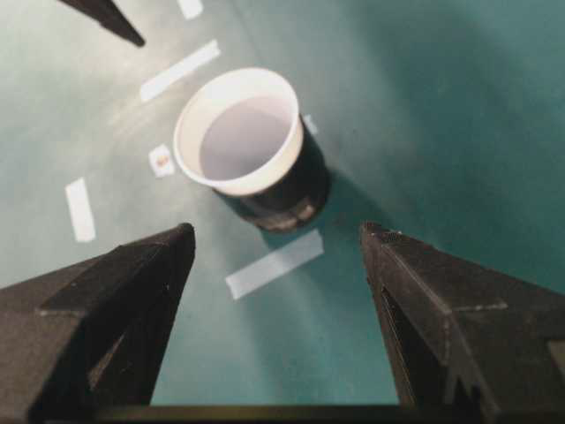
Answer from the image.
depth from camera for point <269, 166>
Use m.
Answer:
0.288
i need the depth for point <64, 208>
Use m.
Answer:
0.475
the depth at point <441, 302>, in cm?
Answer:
9.3
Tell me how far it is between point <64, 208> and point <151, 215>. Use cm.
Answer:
9.0
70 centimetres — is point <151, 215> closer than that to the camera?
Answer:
Yes.
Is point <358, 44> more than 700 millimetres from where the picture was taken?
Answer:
No.
